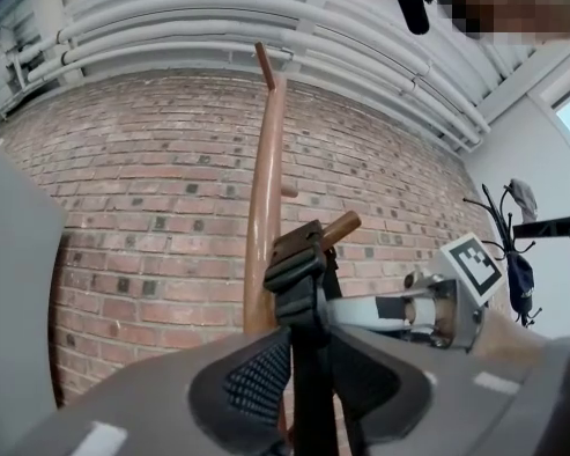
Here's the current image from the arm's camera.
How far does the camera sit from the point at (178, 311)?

~36.6 cm

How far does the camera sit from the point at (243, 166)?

~57.2 cm

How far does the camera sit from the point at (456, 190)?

~92.1 cm

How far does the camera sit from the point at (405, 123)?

~111.0 cm

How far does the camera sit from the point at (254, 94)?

~77.3 cm

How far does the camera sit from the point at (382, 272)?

~51.5 cm

